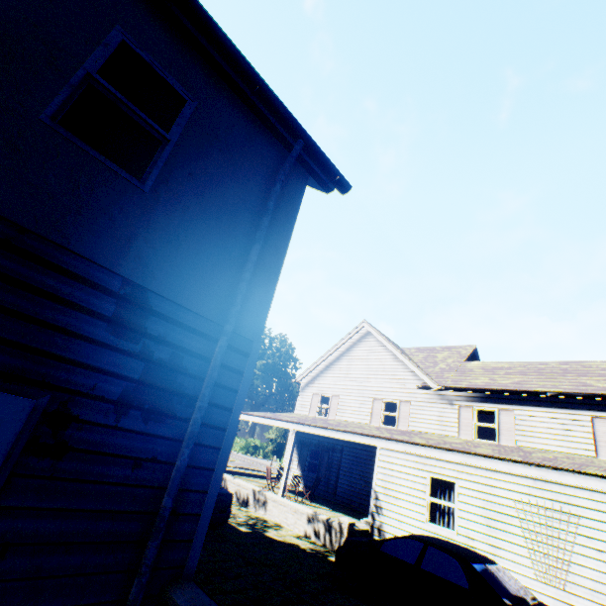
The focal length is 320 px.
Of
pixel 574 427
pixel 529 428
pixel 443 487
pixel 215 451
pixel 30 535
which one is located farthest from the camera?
pixel 529 428

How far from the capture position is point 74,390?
2.84 meters

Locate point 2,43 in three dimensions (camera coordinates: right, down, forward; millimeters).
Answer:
(-2633, -2274, 2820)

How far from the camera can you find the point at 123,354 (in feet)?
10.4

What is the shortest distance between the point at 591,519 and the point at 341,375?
14613mm

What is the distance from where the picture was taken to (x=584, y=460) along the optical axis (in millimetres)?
10854

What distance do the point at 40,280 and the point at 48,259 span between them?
0.66 feet

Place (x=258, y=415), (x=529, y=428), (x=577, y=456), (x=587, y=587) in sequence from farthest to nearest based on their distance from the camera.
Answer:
(x=258, y=415) > (x=529, y=428) > (x=577, y=456) > (x=587, y=587)

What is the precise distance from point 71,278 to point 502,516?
12.2 meters

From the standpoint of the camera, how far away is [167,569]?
126 inches

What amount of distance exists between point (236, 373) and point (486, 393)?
15517 mm

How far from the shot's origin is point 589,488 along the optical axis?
8.40 metres

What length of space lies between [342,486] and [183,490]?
17500 mm

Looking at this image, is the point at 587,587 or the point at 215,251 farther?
the point at 587,587

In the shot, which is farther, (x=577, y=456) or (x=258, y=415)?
(x=258, y=415)

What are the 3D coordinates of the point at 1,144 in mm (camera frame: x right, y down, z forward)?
(-2560, -1347, 2719)

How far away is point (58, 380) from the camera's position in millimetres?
2775

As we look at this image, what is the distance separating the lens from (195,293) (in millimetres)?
3828

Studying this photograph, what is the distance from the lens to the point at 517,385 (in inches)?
585

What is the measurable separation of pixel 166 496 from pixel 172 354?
56.2 inches

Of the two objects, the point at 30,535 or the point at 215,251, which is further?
the point at 215,251

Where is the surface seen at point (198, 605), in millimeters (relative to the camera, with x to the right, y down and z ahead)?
(-969, 2806, 2895)

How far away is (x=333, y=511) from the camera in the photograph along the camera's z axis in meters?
14.8
